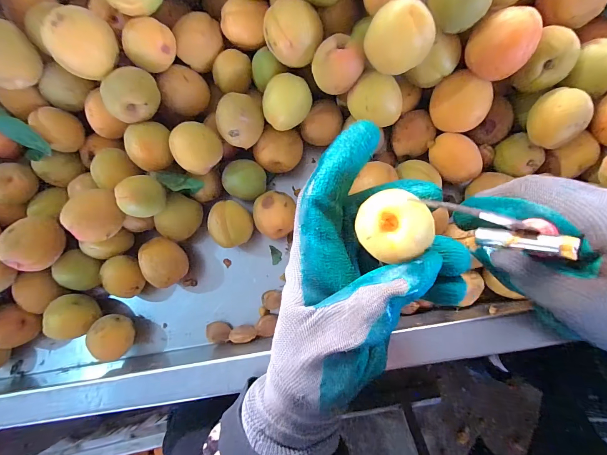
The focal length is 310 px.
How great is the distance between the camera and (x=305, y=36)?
0.226 meters

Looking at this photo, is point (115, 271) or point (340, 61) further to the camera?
point (115, 271)

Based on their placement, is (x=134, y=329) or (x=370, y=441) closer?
(x=134, y=329)

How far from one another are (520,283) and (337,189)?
0.111 metres

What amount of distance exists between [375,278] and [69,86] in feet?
0.965

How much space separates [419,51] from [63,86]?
284mm

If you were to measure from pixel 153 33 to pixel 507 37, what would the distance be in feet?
0.828

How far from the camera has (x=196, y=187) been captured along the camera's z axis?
10.60 inches

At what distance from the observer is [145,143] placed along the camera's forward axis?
0.248m

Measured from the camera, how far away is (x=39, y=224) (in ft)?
0.888

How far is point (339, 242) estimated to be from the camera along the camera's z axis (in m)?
0.169

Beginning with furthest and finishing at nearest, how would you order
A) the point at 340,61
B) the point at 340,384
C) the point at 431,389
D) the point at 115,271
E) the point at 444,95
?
the point at 431,389
the point at 115,271
the point at 444,95
the point at 340,61
the point at 340,384

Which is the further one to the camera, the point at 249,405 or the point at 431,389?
the point at 431,389

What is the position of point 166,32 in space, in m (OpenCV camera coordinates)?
(-0.107, -0.152, 0.241)

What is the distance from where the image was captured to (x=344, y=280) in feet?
0.550

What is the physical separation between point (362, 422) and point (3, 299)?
0.638 meters

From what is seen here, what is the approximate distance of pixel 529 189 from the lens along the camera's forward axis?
163 millimetres

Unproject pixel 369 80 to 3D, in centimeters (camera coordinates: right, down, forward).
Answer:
(5.0, -11.2, 23.5)

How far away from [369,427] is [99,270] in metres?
0.611

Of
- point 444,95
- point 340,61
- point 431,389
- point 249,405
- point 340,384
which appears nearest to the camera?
point 340,384

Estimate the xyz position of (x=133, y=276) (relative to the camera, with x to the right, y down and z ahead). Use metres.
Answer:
(-0.158, 0.046, 0.287)

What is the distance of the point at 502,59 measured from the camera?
21.2cm

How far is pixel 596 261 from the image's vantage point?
147 mm
